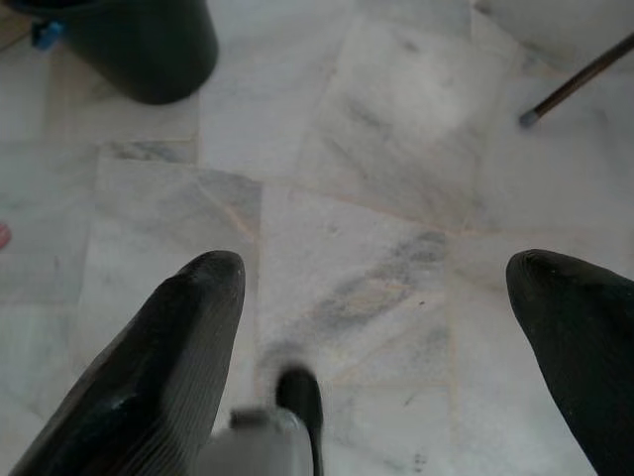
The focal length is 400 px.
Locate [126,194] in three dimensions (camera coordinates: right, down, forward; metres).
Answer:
(-0.363, -0.071, 0.769)

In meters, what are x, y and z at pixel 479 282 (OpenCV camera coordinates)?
(0.291, 0.089, 0.698)

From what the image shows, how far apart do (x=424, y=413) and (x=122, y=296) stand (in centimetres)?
55.8

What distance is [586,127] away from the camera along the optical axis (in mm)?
820

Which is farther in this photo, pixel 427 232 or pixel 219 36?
pixel 219 36

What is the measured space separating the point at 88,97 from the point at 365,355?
0.77m

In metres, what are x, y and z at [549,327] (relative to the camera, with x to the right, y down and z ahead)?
(0.049, 0.020, 0.082)

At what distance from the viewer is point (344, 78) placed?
0.80 metres

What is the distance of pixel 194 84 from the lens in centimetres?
79.5

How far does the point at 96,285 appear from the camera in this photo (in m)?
0.72

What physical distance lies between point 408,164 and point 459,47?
0.989 feet

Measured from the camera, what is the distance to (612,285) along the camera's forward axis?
2.74 inches

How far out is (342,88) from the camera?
0.79 metres

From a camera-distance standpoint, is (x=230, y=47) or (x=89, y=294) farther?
(x=230, y=47)

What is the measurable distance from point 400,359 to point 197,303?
0.65 m

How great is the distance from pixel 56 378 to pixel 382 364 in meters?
0.56

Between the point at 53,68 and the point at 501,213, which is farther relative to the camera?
the point at 53,68

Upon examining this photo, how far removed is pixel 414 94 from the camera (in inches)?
31.16

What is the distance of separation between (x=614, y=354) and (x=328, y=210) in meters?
0.67

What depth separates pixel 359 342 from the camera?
672mm

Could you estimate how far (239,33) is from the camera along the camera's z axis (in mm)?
843
